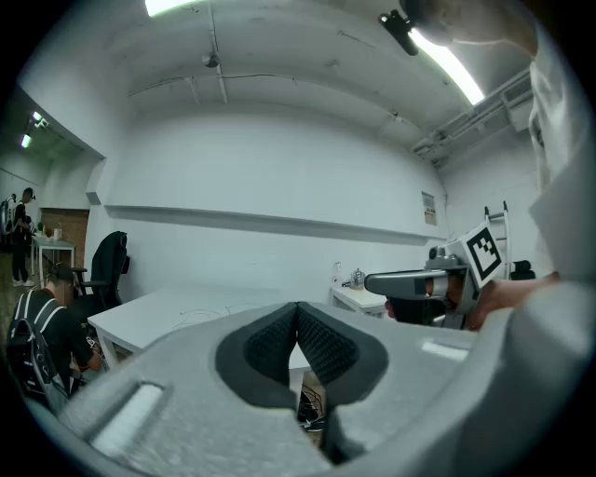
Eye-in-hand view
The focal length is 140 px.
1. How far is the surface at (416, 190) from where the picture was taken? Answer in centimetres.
184.7cm
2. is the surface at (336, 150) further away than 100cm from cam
yes
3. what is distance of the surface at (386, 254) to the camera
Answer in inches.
68.0in
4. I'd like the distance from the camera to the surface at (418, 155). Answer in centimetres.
199.0cm
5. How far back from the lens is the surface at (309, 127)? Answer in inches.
62.3in
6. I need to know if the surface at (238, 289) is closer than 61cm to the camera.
no
